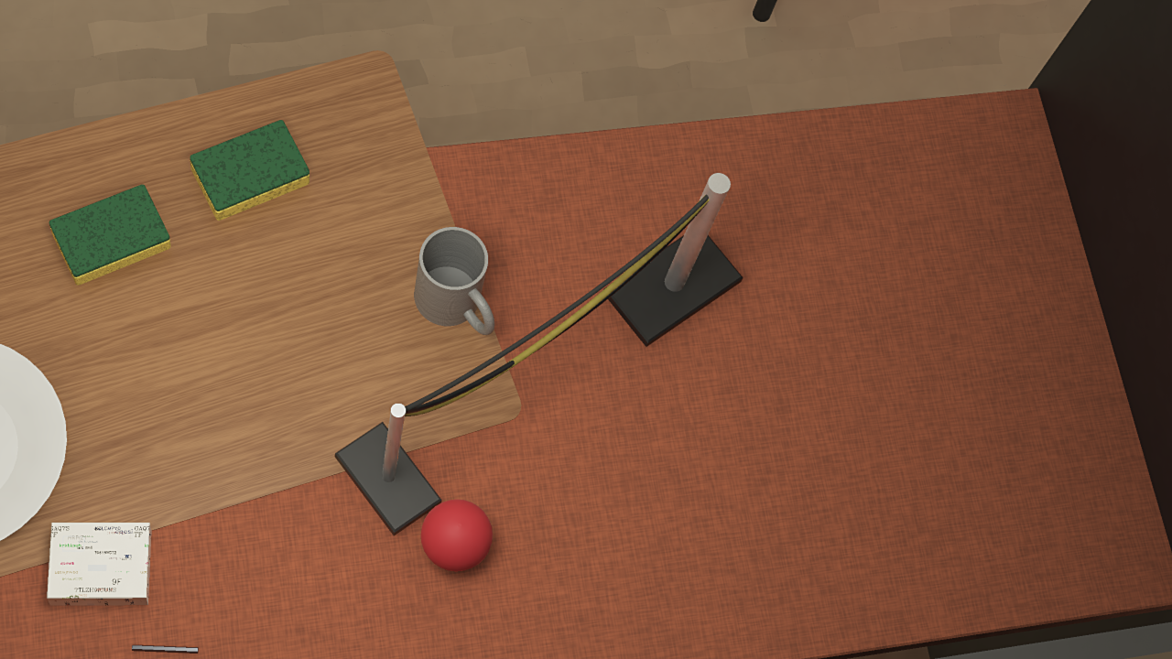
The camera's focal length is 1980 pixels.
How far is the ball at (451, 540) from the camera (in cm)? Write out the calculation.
True size ≈ 6.5 cm
Edge pixels: (431, 560), (482, 510)
Apparent size = sqrt((482 - 431)^2 + (560 - 510)^2) = 71 px
Depth = focal length * true size / apparent size = 1980 * 6.5 / 71 = 181.3 cm
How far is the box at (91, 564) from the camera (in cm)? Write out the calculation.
True size ≈ 8.8 cm
Edge pixels: (49, 564), (149, 564)
Apparent size = 149 - 49 = 100 px
Depth = focal length * true size / apparent size = 1980 * 8.8 / 100 = 174.2 cm
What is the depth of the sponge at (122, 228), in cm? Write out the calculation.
True size ≈ 9.9 cm
Edge pixels: (62, 253), (158, 214)
Apparent size = sqrt((158 - 62)^2 + (253 - 214)^2) = 104 px
Depth = focal length * true size / apparent size = 1980 * 9.9 / 104 = 188.5 cm
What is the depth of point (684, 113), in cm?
295.2
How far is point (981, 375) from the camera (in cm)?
201.1
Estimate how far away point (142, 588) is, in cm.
178.5
